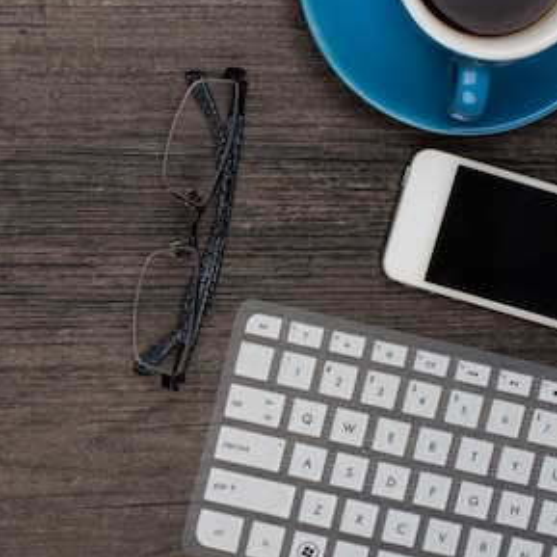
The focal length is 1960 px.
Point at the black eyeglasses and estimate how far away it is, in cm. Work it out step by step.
Position in the image: (205, 195)
Opposite edges: (162, 384), (224, 72)
Size in the image = sqrt((224 - 162)^2 + (384 - 72)^2) = 318 px
Real size ≈ 14.3 cm
Depth = focal length * real size / size in the image = 1960 * 14.3 / 318 = 88.1 cm
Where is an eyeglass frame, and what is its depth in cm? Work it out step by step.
Position in the image: (191, 245)
Opposite edges: (168, 388), (230, 68)
Size in the image = sqrt((230 - 168)^2 + (388 - 68)^2) = 326 px
Real size ≈ 14.6 cm
Depth = focal length * real size / size in the image = 1960 * 14.6 / 326 = 87.8 cm
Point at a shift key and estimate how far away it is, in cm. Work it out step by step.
Position in the image: (249, 492)
Opposite edges: (207, 484), (293, 502)
Size in the image = sqrt((293 - 207)^2 + (502 - 484)^2) = 88 px
Real size ≈ 4.0 cm
Depth = focal length * real size / size in the image = 1960 * 4.0 / 88 = 89.1 cm
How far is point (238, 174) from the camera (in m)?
0.88
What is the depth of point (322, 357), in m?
0.89
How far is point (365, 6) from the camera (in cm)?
85.1
